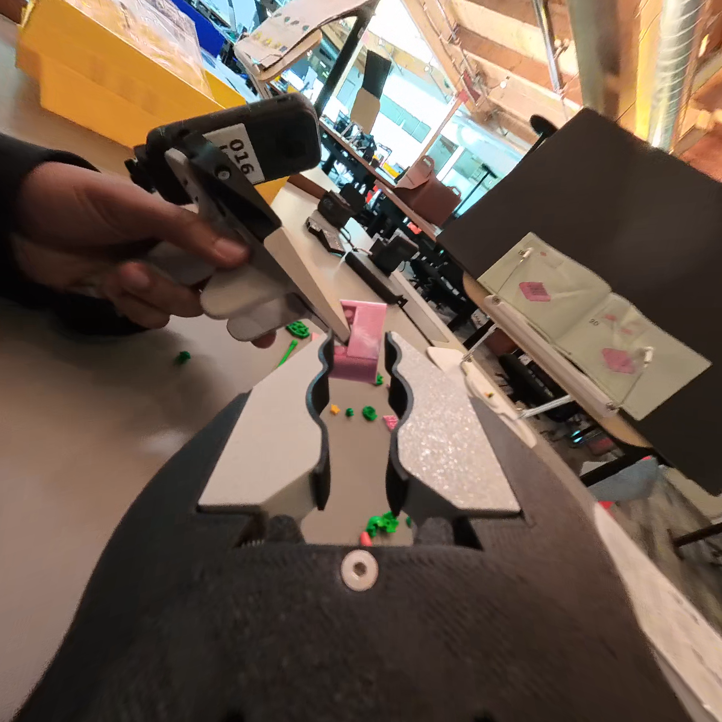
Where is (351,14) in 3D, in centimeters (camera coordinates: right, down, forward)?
(-2.9, -109.7, 96.0)

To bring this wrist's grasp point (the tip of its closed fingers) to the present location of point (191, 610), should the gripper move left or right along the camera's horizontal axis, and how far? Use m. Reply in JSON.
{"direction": "left", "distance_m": 0.025}

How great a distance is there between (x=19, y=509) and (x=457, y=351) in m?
0.626

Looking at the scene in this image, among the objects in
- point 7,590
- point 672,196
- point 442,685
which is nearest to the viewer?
point 442,685

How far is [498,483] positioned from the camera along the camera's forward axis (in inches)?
2.67

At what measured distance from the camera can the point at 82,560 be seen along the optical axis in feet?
0.405

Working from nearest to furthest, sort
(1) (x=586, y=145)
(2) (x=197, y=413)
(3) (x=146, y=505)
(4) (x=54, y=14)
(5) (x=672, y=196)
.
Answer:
1. (3) (x=146, y=505)
2. (2) (x=197, y=413)
3. (4) (x=54, y=14)
4. (5) (x=672, y=196)
5. (1) (x=586, y=145)

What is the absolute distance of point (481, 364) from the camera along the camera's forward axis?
11.295ft

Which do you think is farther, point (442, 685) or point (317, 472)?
point (317, 472)

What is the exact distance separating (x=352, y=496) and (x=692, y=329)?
45.7 cm

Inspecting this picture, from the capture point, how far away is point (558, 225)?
1.406ft

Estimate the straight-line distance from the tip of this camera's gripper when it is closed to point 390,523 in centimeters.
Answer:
15.3

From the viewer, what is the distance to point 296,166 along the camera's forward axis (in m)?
0.229

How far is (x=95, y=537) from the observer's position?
0.426 feet

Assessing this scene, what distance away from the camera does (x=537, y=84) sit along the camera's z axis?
15.190 feet

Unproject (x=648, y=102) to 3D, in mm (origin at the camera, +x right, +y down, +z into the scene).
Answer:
(2919, -2625, 3071)

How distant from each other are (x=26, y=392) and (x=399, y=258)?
2.215 feet

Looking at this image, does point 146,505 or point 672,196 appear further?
point 672,196

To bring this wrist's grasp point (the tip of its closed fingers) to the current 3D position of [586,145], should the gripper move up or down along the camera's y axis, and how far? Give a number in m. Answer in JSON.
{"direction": "up", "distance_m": 0.296}

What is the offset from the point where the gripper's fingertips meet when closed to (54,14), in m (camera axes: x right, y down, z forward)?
(-0.279, -0.302, 0.124)

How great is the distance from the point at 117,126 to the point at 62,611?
1.563ft

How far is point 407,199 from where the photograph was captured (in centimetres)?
229.9

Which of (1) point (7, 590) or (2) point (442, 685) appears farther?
(1) point (7, 590)

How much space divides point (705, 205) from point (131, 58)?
69.0 centimetres

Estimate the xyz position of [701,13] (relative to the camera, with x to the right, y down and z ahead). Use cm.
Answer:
(228.6, -233.6, 203.6)

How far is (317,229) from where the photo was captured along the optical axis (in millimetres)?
587

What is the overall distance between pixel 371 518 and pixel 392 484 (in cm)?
16.1
